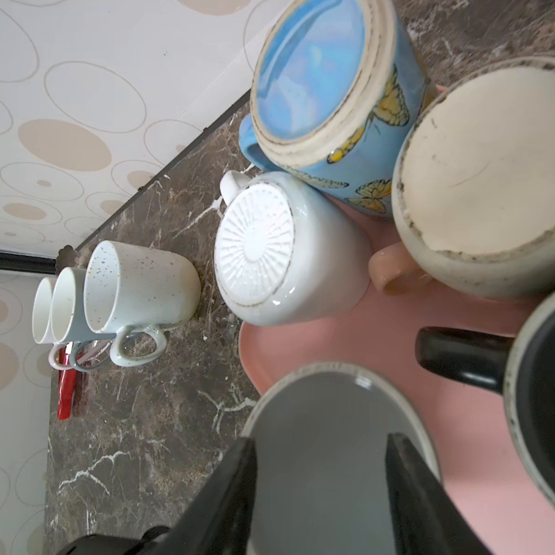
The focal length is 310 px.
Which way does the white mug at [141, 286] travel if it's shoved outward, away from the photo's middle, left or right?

Left.

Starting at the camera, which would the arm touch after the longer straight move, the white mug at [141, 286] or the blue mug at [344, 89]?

The white mug.

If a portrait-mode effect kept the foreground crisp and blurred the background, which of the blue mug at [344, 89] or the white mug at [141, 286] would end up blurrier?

The white mug.

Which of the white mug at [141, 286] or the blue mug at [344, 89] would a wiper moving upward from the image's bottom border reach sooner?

The white mug.

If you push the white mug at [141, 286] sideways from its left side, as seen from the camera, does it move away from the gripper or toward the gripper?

Toward the gripper.

